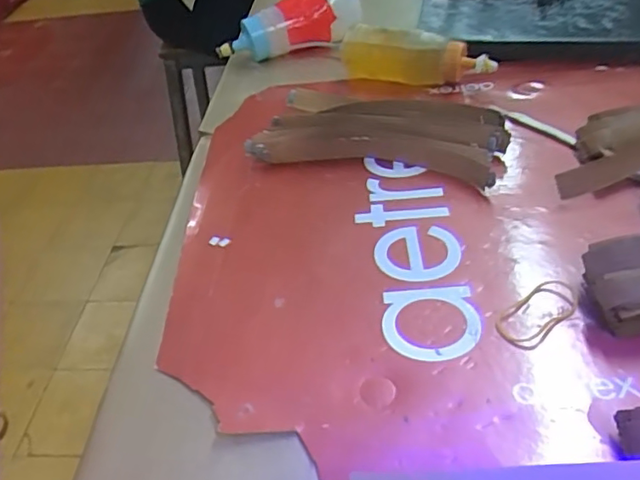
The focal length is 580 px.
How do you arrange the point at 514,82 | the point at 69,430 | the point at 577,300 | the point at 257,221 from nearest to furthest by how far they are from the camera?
the point at 577,300
the point at 257,221
the point at 514,82
the point at 69,430

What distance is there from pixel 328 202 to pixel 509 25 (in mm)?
321

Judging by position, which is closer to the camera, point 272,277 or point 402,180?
point 272,277

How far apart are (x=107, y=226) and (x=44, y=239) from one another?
0.526 ft

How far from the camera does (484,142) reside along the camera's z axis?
1.427ft

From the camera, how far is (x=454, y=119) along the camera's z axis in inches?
17.55

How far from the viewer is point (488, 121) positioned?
0.436m

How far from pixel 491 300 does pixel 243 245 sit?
16.9cm

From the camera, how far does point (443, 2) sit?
64.9cm

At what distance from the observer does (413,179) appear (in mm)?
437

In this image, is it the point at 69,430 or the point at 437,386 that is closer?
the point at 437,386

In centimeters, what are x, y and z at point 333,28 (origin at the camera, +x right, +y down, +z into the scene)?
(1.4, -23.1, 62.7)

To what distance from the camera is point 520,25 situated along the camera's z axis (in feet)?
1.919

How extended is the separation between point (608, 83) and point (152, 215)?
51.31 inches

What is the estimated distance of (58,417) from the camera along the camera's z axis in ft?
3.715

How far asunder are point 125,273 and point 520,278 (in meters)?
1.259

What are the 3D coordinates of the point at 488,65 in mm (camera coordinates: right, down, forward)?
(156, -161, 530)

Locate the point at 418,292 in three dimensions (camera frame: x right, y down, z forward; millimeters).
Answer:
(60, 32, 352)

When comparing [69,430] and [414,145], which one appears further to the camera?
[69,430]

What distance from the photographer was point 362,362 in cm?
31.7

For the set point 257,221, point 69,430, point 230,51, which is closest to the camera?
point 257,221

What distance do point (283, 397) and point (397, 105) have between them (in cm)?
26.9

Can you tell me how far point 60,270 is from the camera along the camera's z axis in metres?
1.458
